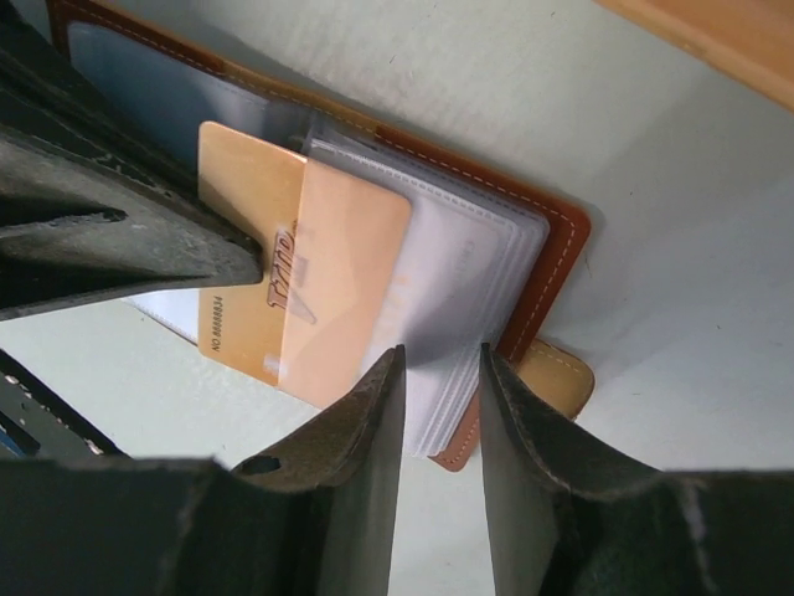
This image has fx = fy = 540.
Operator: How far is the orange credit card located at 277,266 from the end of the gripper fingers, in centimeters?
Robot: 5.2
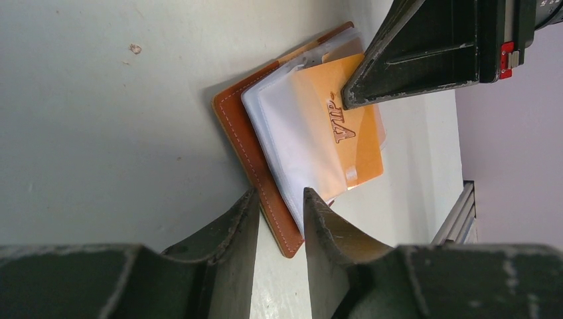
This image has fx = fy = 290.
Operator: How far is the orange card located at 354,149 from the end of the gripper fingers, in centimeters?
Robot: 7.5
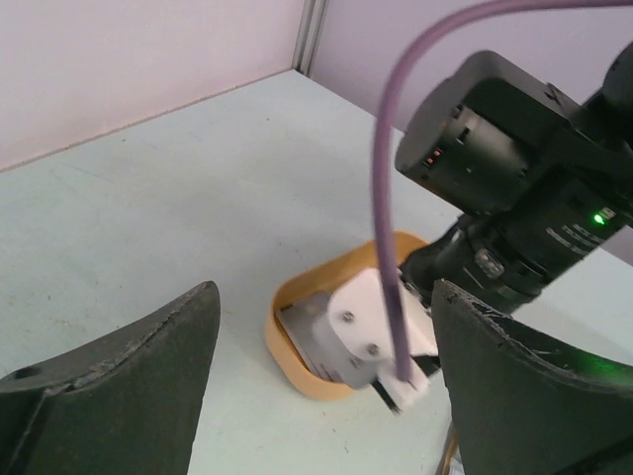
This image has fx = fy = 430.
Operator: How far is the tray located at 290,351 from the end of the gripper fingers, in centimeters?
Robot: 19.6
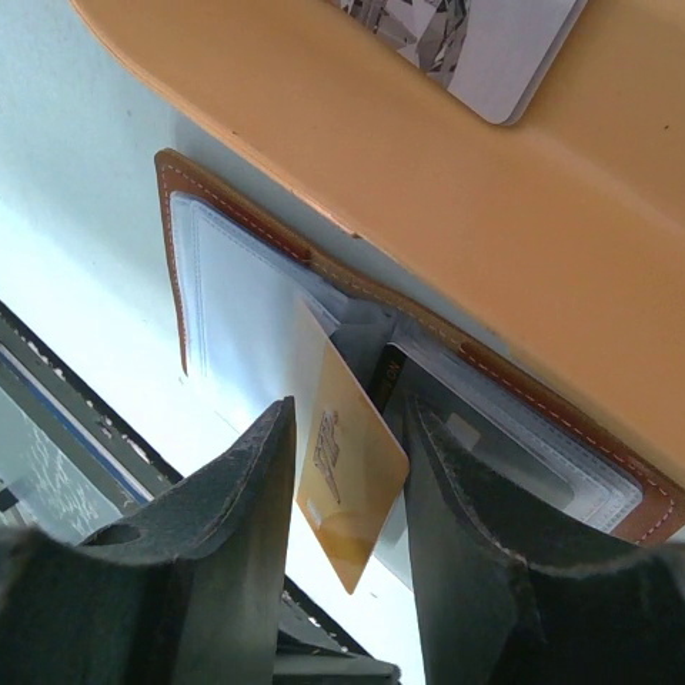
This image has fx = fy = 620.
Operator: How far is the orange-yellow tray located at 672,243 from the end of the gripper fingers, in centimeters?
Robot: 8.2
